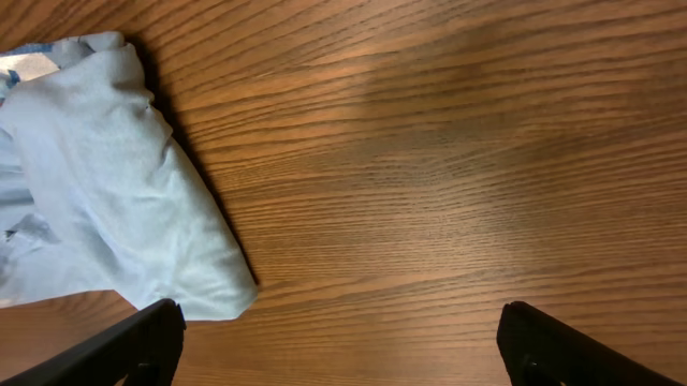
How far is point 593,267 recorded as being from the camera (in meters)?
0.220

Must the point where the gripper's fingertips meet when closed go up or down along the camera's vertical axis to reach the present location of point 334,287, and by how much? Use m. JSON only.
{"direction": "down", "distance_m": 0.044}

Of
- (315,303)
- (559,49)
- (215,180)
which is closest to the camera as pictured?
(559,49)

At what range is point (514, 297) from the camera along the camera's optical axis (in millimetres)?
245

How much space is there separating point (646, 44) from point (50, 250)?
1.604 feet

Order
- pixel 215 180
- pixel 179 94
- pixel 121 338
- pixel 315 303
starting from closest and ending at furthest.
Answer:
1. pixel 121 338
2. pixel 179 94
3. pixel 215 180
4. pixel 315 303

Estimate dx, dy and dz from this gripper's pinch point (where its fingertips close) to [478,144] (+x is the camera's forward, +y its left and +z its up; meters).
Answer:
(0.109, -0.081, 0.063)

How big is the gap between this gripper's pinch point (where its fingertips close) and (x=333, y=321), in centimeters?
22.5

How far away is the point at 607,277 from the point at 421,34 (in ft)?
0.627

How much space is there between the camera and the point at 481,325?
265 mm

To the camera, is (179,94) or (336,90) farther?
(179,94)

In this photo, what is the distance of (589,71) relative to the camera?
17.3 cm

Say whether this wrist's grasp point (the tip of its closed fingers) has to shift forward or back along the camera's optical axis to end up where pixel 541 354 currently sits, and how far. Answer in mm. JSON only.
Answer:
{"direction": "back", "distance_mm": 18}

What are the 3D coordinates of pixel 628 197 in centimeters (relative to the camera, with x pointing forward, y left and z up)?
(19.6, -16.3, -0.4)

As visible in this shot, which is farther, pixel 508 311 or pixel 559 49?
pixel 559 49

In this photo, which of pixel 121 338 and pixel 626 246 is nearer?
pixel 121 338

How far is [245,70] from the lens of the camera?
220mm

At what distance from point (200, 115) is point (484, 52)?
0.186m

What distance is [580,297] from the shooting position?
0.760ft

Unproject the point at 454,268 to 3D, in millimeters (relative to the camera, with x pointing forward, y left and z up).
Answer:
(247, -81, -55)

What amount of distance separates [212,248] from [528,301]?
23.8cm

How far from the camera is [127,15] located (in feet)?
0.735

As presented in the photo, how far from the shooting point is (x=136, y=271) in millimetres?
313

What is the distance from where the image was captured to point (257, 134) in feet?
0.785

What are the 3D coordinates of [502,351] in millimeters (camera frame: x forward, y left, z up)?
(94, -44, -44)

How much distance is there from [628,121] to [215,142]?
0.821 ft

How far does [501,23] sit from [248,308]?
29.9cm
